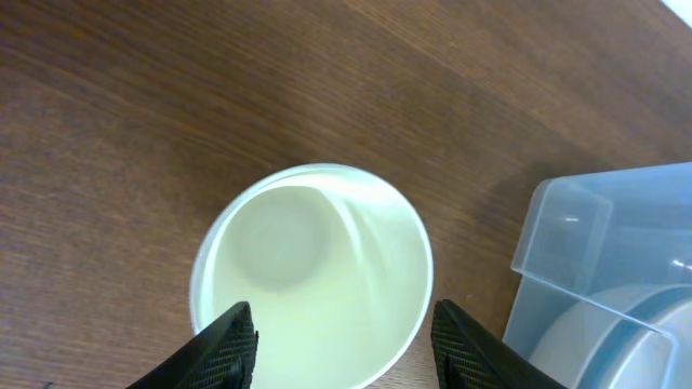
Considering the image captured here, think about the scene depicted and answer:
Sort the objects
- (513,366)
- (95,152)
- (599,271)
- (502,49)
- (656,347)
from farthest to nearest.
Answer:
(599,271), (502,49), (656,347), (95,152), (513,366)

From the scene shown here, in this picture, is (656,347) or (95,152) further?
(656,347)

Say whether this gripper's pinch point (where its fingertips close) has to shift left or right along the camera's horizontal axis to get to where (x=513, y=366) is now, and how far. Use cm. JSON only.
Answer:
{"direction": "right", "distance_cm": 3.0}

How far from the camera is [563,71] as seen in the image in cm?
25.6

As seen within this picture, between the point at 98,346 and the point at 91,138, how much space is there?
9.7cm

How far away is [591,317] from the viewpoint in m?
0.209

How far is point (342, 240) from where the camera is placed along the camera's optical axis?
0.610 ft

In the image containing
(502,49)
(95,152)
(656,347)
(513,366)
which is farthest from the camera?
(502,49)

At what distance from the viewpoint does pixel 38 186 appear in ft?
0.502

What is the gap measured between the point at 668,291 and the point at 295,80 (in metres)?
0.248

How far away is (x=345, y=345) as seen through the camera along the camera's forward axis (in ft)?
0.425

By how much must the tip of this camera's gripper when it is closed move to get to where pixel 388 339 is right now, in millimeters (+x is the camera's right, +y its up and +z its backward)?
(15, -16, -25)

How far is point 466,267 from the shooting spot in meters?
0.232

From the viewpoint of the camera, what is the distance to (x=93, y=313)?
0.162m

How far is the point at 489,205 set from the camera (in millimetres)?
237

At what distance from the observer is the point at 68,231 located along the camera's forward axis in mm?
157

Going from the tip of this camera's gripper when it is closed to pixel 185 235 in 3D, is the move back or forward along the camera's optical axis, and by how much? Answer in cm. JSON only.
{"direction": "forward", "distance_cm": 7.9}

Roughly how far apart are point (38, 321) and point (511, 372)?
0.632 feet

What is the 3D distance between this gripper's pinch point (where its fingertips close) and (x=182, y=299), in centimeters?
11.5

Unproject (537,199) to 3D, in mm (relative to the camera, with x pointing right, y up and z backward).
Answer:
(134, -3, -246)

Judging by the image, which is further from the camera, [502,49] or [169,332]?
[502,49]

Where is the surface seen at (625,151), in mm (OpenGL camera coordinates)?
(226, 35, -282)

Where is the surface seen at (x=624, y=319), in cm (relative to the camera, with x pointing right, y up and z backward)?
(15.4, -6.9, -19.2)

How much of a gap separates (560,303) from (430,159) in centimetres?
14.0

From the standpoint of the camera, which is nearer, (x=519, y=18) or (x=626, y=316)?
(x=626, y=316)

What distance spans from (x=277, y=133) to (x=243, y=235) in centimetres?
5.6

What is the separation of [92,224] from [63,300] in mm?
36
